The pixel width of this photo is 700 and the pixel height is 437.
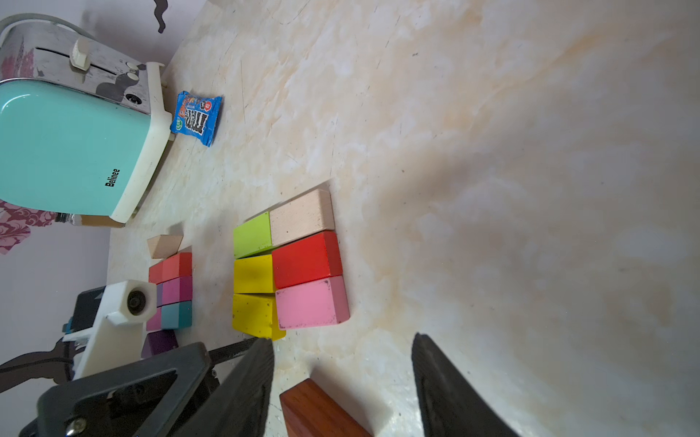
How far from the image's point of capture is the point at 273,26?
278 mm

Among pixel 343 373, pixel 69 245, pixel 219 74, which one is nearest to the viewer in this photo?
pixel 343 373

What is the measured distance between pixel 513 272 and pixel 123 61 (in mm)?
610

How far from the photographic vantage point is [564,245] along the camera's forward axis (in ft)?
0.364

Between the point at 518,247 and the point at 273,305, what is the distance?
0.176 metres

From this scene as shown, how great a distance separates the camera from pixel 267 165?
10.08 inches

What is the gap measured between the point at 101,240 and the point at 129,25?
0.529 metres

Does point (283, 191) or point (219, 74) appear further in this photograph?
point (219, 74)

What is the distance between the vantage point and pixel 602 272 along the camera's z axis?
10.3cm

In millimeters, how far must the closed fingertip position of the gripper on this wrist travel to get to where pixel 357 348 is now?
82

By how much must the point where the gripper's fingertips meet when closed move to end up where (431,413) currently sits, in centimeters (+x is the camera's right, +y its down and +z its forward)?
(2.9, 1.2, -1.5)

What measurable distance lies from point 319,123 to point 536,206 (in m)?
0.165

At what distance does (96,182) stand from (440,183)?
1.814 feet

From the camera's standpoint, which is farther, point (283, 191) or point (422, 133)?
point (283, 191)

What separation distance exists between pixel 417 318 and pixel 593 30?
15.9 cm

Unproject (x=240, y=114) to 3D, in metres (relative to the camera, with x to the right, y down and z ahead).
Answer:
(-0.124, -0.110, 0.301)

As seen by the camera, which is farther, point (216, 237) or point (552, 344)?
point (216, 237)

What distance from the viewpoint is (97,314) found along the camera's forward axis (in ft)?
0.627

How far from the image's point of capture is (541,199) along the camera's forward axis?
0.118 metres

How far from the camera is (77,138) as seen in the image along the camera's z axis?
1.180 feet

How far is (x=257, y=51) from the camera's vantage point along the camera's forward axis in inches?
11.58

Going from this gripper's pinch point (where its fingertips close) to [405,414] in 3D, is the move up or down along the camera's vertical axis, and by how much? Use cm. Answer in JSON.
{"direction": "down", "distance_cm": 6.1}

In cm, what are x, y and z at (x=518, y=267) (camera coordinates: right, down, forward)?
(8.7, 2.6, 12.0)

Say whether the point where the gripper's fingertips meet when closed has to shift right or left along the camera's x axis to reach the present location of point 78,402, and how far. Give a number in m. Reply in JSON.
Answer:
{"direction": "left", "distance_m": 0.140}

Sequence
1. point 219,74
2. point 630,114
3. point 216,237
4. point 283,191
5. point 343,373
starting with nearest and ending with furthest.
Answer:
point 630,114
point 343,373
point 283,191
point 216,237
point 219,74

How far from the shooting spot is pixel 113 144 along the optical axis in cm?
38.7

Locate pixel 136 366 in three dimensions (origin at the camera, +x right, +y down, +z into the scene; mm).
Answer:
(-117, 83, 140)
